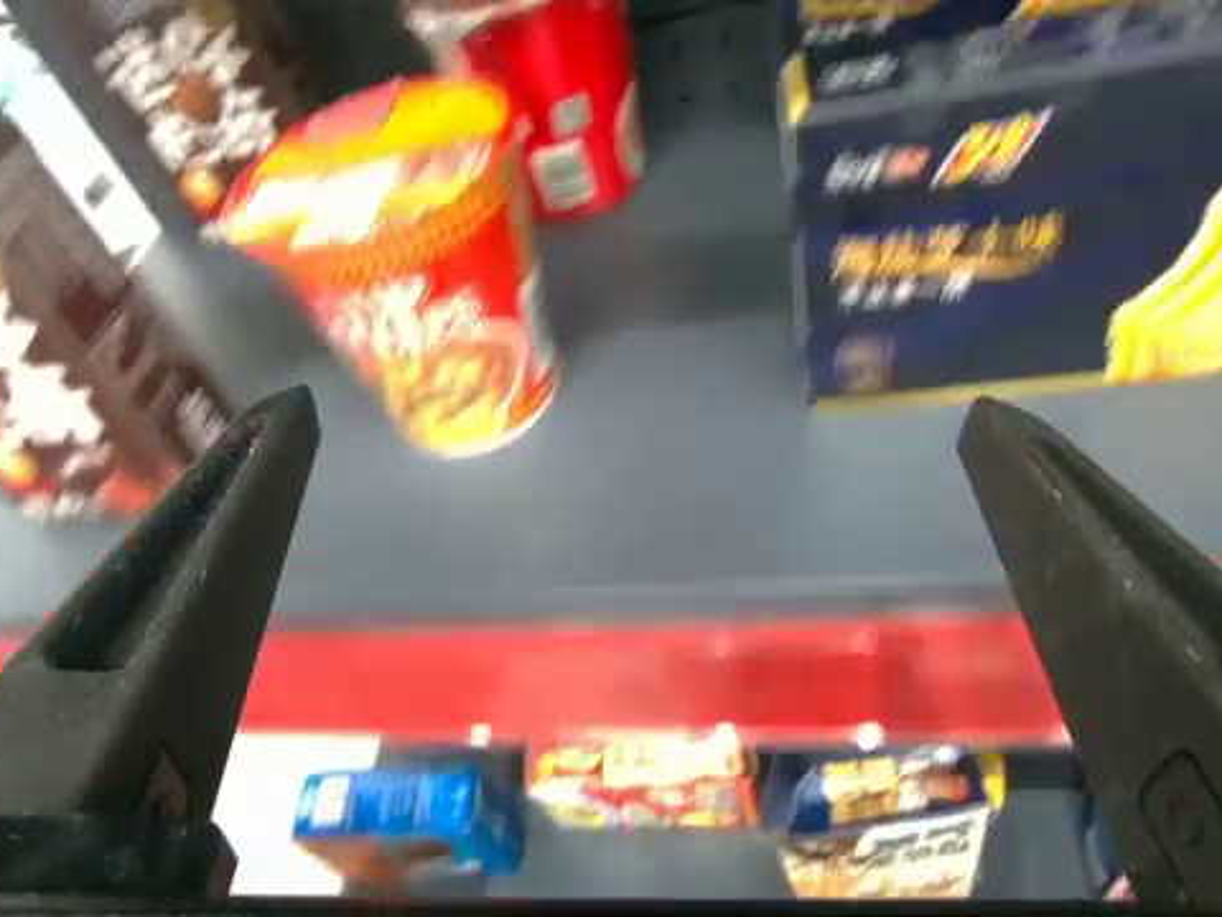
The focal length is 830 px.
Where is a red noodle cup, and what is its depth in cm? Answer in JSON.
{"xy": [378, 205], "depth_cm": 23.5}
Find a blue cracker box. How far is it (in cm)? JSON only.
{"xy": [400, 826], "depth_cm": 56.5}
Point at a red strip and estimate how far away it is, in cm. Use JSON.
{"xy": [933, 676], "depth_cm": 23.3}
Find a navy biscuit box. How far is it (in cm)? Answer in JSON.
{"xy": [1085, 225], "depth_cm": 22.2}
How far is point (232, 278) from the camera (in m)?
0.448
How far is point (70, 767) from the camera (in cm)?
6.8
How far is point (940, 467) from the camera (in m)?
0.258
